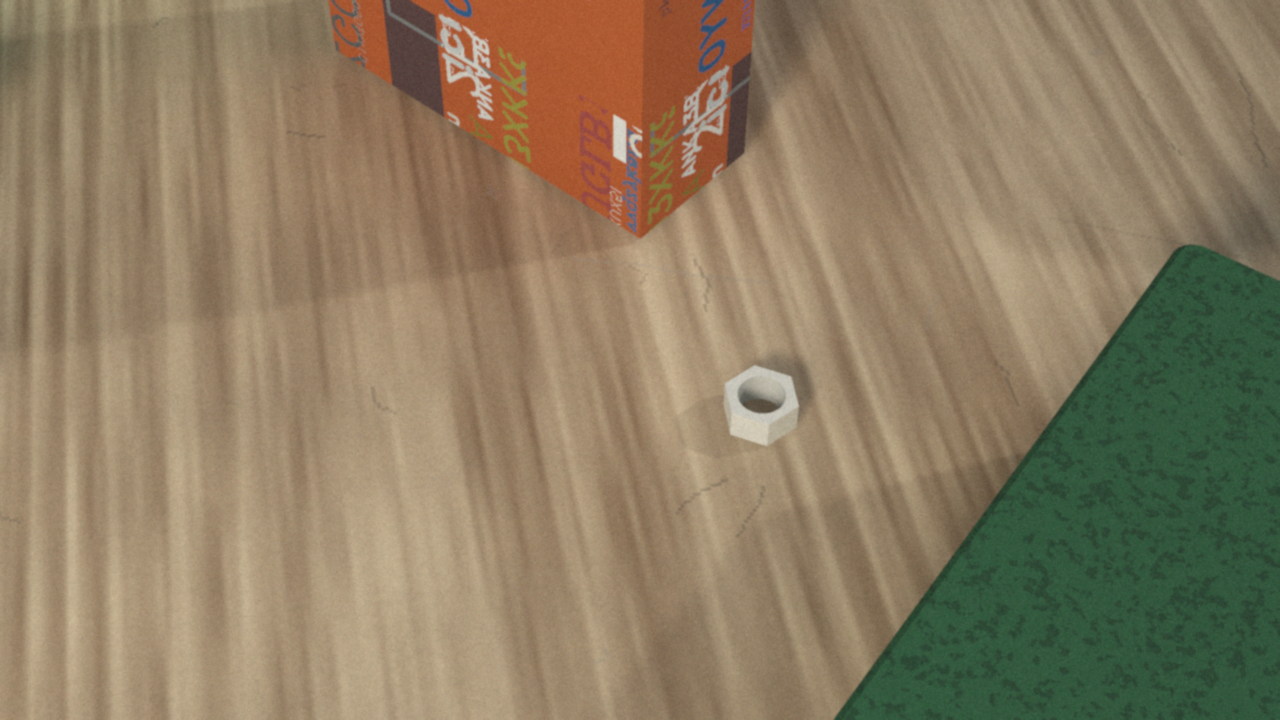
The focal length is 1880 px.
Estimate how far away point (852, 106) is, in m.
0.314
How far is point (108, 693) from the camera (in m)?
0.240
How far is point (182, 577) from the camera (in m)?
0.251
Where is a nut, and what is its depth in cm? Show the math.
Location: (764, 389)
Opposite edges: (724, 394), (797, 416)
Apparent size = sqrt((797 - 724)**2 + (416 - 394)**2) = 76 px
Physical size ~ 1.1 cm
Distance from the camera = focal length * physical size / apparent size = 1880 * 1.1 / 76 = 27.2 cm
